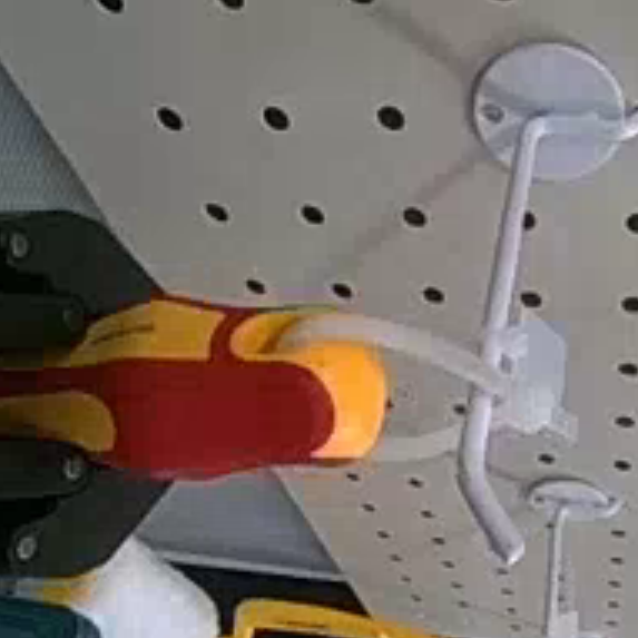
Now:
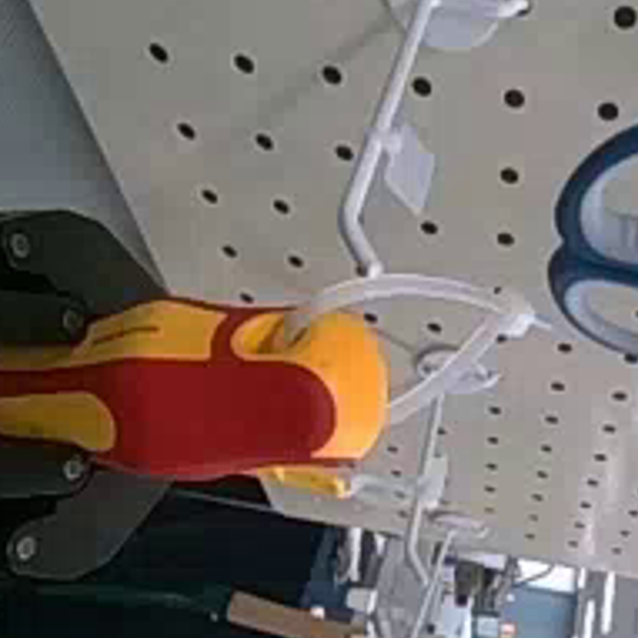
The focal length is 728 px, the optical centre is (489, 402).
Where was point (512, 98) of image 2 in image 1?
[637, 223]
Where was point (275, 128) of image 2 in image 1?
[353, 277]
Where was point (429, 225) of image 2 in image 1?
hidden
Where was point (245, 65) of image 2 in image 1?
[314, 215]
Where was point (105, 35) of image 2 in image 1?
[157, 200]
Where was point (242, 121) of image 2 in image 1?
[315, 273]
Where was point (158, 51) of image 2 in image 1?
[216, 211]
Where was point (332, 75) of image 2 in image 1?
[415, 217]
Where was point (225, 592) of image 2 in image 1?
out of view
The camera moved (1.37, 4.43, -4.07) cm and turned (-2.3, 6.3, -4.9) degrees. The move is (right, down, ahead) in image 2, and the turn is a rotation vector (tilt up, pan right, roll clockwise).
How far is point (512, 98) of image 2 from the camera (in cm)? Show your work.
Same point in image 1: (637, 223)
Lens distortion: small
Without the rotation = (637, 223) rotated by (2.3, -6.3, 4.9) degrees = (572, 205)
Parallax in y = 205 - 98 = 107 px
Pixels from centre = 205 - 402 = -197 px
Depth = (focal length × move down - pixels from centre × move ahead) / parallax = (728 × 4.43 - (-197) × (-4.07)) / 107 = (3225.04 - 801.79) / 107 = 2423.25 / 107 = 22.6 cm
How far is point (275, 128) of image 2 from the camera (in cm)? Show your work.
Same point in image 1: (353, 277)
Lens distortion: small
Without the rotation = (353, 277) rotated by (2.3, -6.3, 4.9) degrees = (280, 228)
Parallax in y = 228 - 128 = 100 px
Pixels from centre = 228 - 402 = -174 px
Depth = (focal length × move down - pixels from centre × move ahead) / parallax = (728 × 4.43 - (-174) × (-4.07)) / 100 = (3225.04 - 708.18) / 100 = 2516.86 / 100 = 25.2 cm
